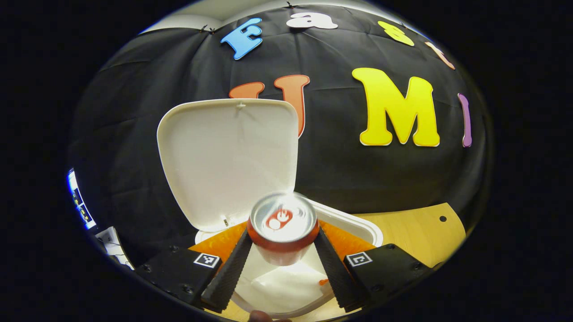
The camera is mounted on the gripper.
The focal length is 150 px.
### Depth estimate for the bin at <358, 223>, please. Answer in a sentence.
The bin at <358, 223> has a depth from the camera of 16.1 cm.

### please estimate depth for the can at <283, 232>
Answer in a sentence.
The can at <283, 232> is at a depth of 9.6 cm.

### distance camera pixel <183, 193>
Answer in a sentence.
The camera sees pixel <183, 193> at a depth of 13.1 cm.

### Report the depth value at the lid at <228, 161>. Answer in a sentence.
The depth of the lid at <228, 161> is 16.3 cm.

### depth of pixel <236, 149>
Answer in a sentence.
The image puts pixel <236, 149> at a depth of 16.4 cm.

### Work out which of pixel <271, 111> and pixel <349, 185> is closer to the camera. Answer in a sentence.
Comparing pixel <271, 111> and pixel <349, 185>, the smaller distance from the camera belongs to pixel <271, 111>.

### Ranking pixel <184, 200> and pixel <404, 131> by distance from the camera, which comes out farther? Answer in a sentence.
Of pixel <184, 200> and pixel <404, 131>, the one farther from the camera is pixel <404, 131>.

